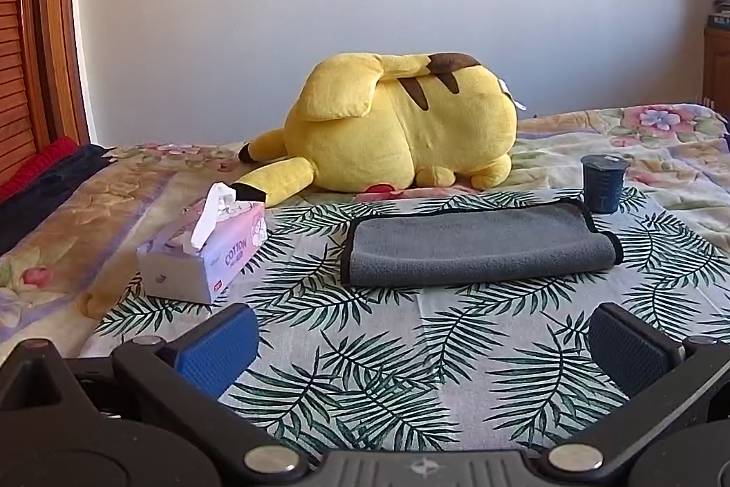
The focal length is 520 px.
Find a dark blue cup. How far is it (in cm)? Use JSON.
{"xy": [603, 184], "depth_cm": 65.5}
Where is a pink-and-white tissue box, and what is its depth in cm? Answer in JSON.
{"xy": [209, 255], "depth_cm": 46.8}
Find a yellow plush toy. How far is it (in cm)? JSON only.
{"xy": [401, 124], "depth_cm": 82.0}
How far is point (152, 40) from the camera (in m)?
1.68
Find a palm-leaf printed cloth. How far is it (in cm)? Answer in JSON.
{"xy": [422, 332], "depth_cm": 43.3}
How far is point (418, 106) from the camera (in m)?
0.83
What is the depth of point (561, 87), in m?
1.88
